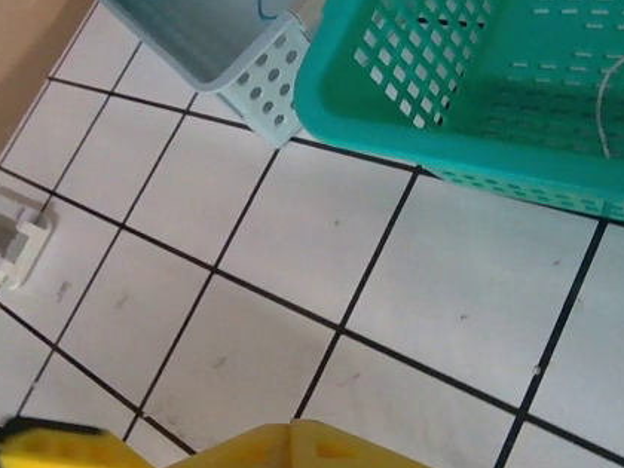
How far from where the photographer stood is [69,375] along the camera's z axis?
1.294 ft

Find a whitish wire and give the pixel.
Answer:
(603,94)

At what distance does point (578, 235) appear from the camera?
28.5cm

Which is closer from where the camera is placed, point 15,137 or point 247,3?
point 247,3

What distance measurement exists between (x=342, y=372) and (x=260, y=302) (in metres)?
0.069

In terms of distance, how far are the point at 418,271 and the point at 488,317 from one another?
0.044 meters

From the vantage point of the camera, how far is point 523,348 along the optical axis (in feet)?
0.906

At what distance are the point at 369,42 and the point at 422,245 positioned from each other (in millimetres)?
109

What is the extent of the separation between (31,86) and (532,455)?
0.601 metres

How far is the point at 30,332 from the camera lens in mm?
429

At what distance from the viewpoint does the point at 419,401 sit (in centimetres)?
28.7

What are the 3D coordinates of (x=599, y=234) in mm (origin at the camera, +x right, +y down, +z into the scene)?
(134, 0, 282)

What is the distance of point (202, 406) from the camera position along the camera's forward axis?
0.339m

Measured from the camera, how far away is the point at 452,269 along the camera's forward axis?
306mm

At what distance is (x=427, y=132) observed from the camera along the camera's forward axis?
21.9 centimetres

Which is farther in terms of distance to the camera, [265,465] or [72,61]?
[72,61]

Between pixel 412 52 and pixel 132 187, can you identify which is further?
pixel 132 187

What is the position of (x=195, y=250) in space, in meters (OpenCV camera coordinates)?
(-0.078, 0.011, 0.387)
